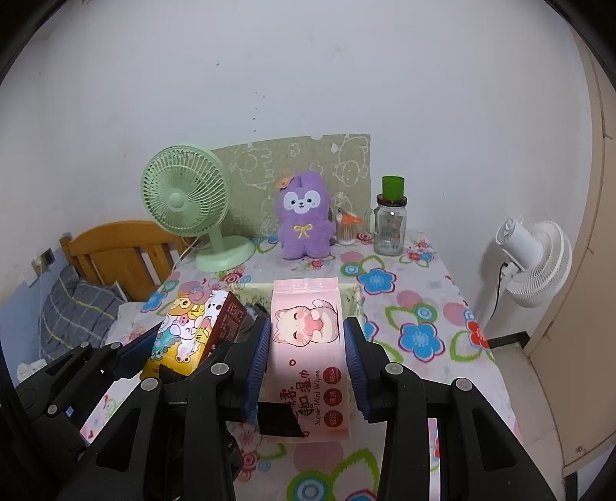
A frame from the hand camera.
the table at pixel [424, 308] camera distance - 39.3 centimeters
Euclidean the table at pixel [424, 308]–the spot at [374, 317] - 10.0 centimeters
the pink wipes pack at pixel [306, 347] range from camera - 11.2 centimeters
